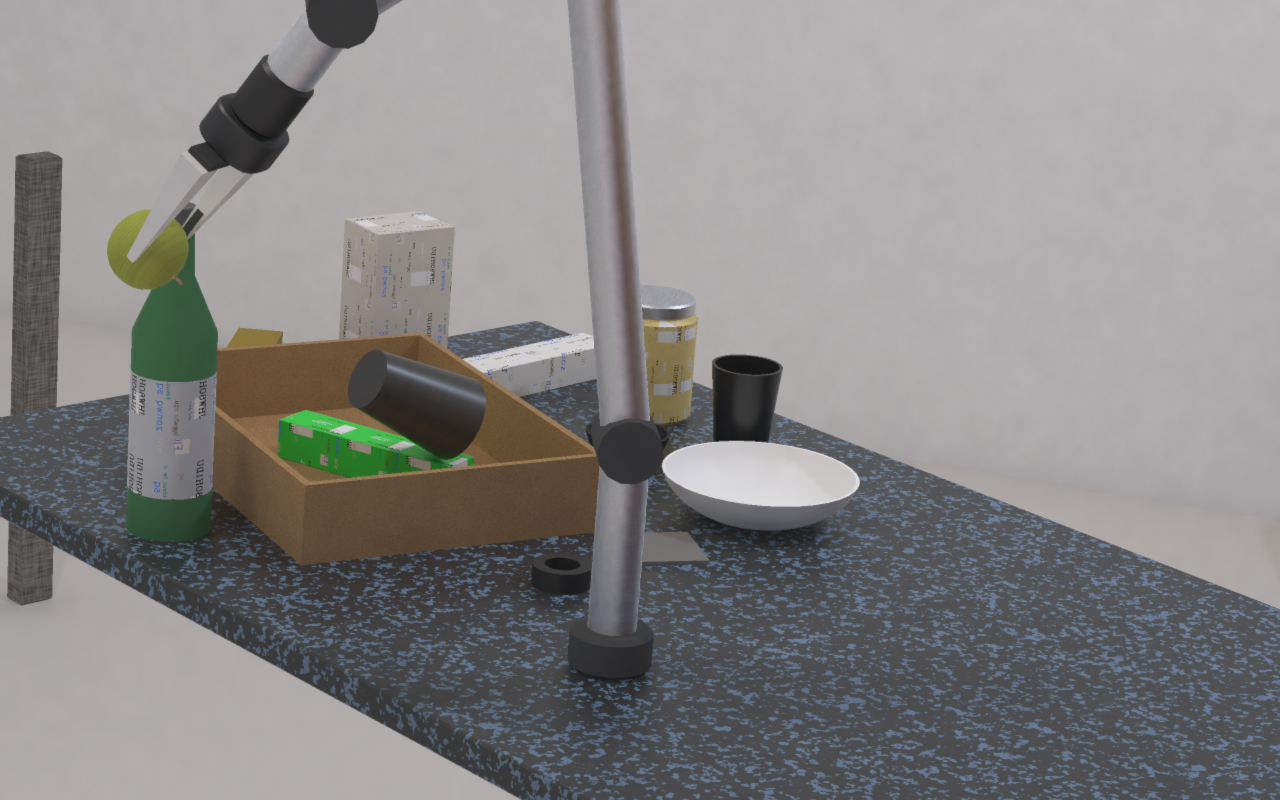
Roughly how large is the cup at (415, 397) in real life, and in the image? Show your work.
Real span ≈ 12.8 cm
Edge pixels: (355, 367), (478, 429)
Span in pixels = √((478 − 355)² + (429 − 367)²) = 138 px
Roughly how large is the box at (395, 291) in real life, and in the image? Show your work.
Real span ≈ 12.7 cm
Edge pixels: (393, 334), (400, 213)
Span in pixels = √((400 − 393)² + (334 − 213)²) = 121 px
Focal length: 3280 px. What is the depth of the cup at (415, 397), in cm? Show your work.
Distance = focal length × real span / span in pixels = 3280 × 12.8 / 138 = 304.2 cm
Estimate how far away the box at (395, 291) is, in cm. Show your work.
Distance = focal length × real span / span in pixels = 3280 × 12.7 / 121 = 344.3 cm
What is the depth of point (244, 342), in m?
3.345
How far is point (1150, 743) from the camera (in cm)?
266.3
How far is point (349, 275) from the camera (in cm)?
343.5
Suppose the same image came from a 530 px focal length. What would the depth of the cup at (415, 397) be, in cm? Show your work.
Distance = focal length × real span / span in pixels = 530 × 12.8 / 138 = 49.2 cm
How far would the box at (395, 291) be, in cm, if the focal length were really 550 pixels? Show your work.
Distance = focal length × real span / span in pixels = 550 × 12.7 / 121 = 57.7 cm
